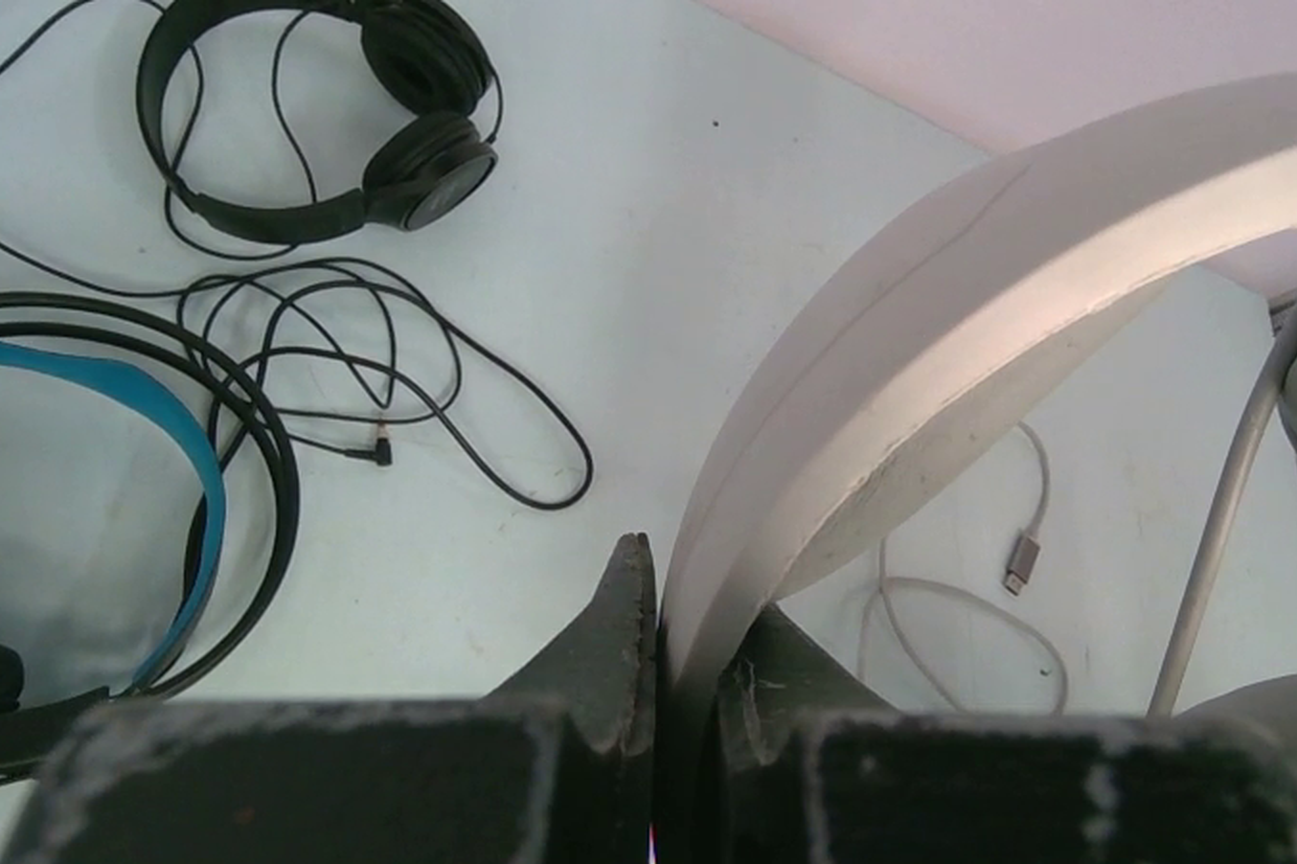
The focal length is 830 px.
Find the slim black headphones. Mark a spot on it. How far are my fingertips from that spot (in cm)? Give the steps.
Where the fingertips would meet: pixel (691, 559), depth ~ 14.9 cm
Slim black headphones: pixel (432, 163), depth ~ 41.4 cm
Ahead = object depth - fingertip depth = 41.4 - 14.9 = 26.5 cm
Right of the fingertips ~ -13.6 cm
Down from the fingertips ~ -16.8 cm
Total distance = sqrt(ahead**2 + right**2 + down**2) = sqrt(26.5**2 + (-13.6)**2 + (-16.8)**2) = 34.2 cm
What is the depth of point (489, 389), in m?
0.46
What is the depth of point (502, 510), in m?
0.44
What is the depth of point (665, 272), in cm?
53.5
